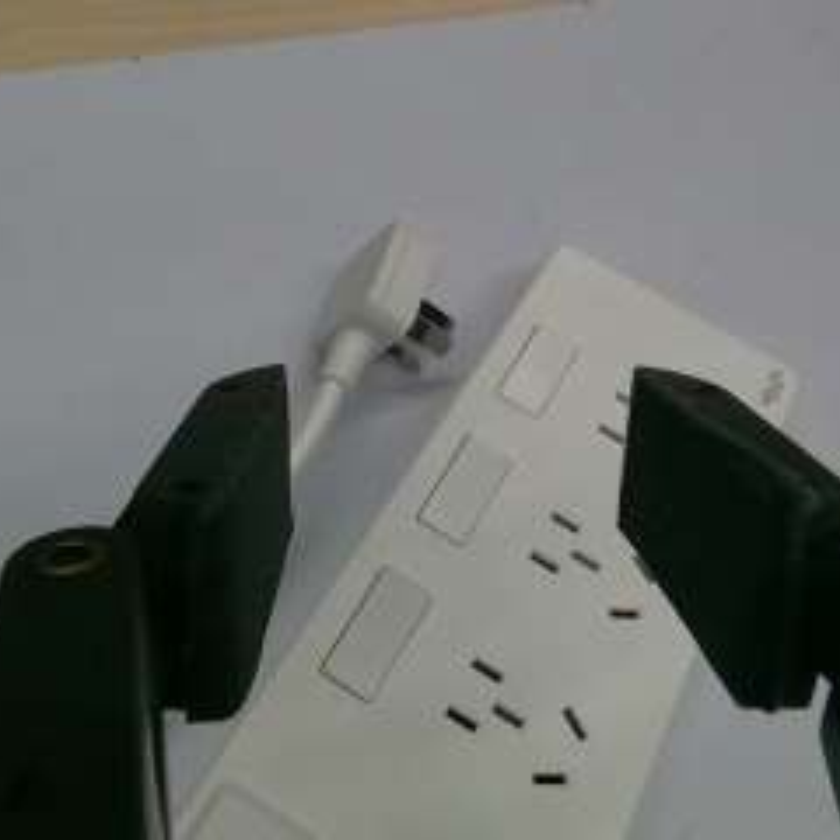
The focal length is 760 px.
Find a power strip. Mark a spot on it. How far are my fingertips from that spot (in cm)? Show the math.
Where the fingertips would meet: pixel (475, 463), depth ~ 11.2 cm
Power strip: pixel (502, 614), depth ~ 18.5 cm
Ahead = object depth - fingertip depth = 18.5 - 11.2 = 7.3 cm
Right of the fingertips ~ 1.4 cm
Down from the fingertips ~ 4.1 cm
Total distance = sqrt(ahead**2 + right**2 + down**2) = sqrt(7.3**2 + 1.4**2 + 4.1**2) = 8.5 cm
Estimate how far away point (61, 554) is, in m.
0.07
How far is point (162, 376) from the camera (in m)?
0.23
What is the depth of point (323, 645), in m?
0.18
